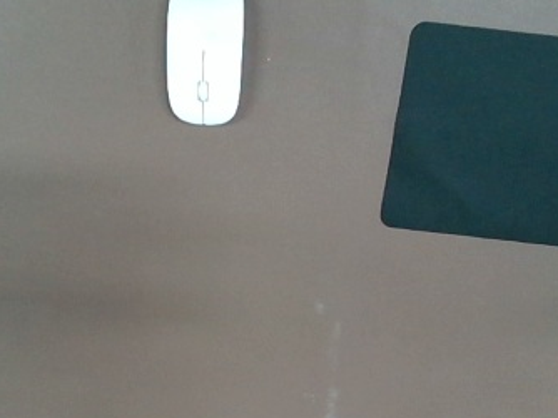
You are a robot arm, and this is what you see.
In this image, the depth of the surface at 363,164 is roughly 0.55 m.
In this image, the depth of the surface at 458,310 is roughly 0.58 m.
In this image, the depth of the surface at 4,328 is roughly 0.58 m.
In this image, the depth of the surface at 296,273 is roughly 0.57 m.
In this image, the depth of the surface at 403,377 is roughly 0.59 m.
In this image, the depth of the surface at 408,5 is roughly 0.52 m.
